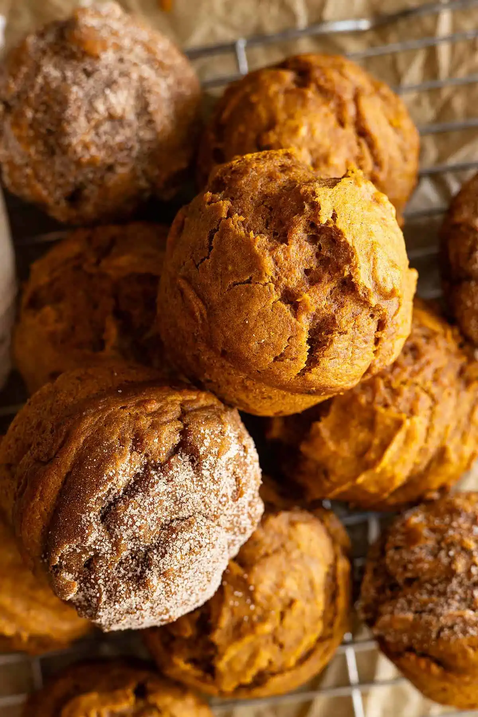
width across the golden brown muffin at [284, 285] - 6.7 cm
